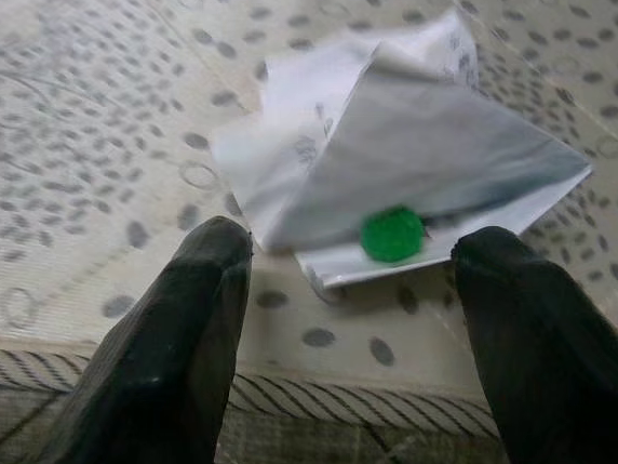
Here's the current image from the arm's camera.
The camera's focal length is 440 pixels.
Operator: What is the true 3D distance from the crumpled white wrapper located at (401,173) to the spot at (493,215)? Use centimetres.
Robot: Approx. 3.6 centimetres.
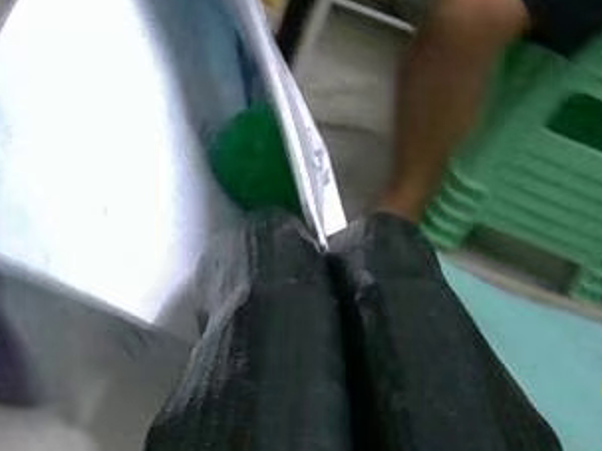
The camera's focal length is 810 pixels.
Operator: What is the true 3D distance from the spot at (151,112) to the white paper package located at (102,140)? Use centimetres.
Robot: Approx. 1.0 centimetres.
